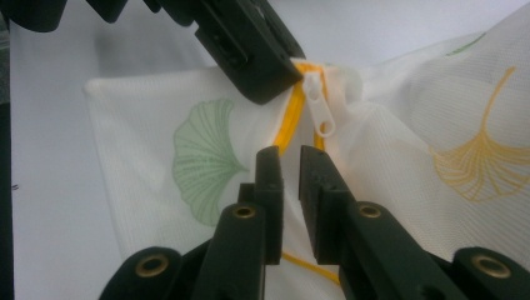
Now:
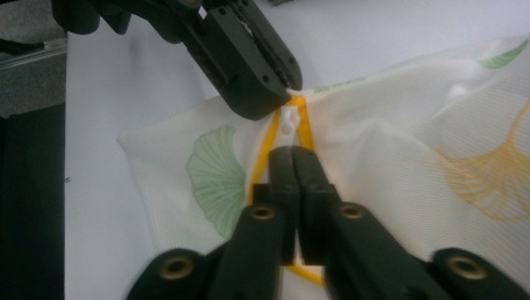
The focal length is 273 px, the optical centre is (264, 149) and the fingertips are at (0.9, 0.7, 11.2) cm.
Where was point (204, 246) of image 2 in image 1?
[181, 242]
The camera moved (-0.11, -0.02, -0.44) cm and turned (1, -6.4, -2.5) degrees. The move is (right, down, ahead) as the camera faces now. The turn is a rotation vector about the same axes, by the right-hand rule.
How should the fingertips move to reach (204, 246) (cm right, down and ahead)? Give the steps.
Same point in image 1: (181, 242)
Lens distortion: small
Without the rotation = (181, 242) rotated by (-1, 6.4, 2.5) degrees = (209, 242)
Shift in x = 209 − 204 = 5 px, too small to triangulate
Depth by eye ≈ 12.8 cm
Right of the camera = (x − centre x) × depth ÷ focal length = (204 − 264) × 12.8 ÷ 273 = -2.8 cm
Down from the camera = (y − centre y) × depth ÷ focal length = (246 − 149) × 12.8 ÷ 273 = 4.5 cm
Offset = (right, down, depth) − fingertips = (-2.8, 4.5, 12.8) − (0.9, 0.7, 11.2) = (-3.7, 3.8, 1.6) cm
Would the fingertips close on that exact spot? no
